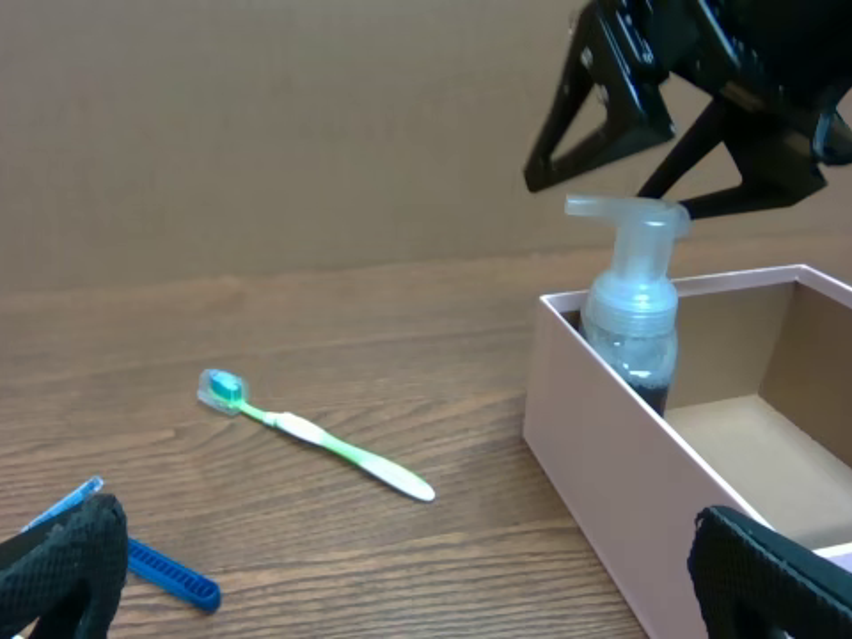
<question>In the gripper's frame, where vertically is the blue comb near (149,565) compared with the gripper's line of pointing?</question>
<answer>down 16.1 cm</answer>
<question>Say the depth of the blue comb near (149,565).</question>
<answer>28.3 cm</answer>
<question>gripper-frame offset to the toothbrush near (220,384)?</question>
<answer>left 13.2 cm, down 13.9 cm and forward 26.3 cm</answer>
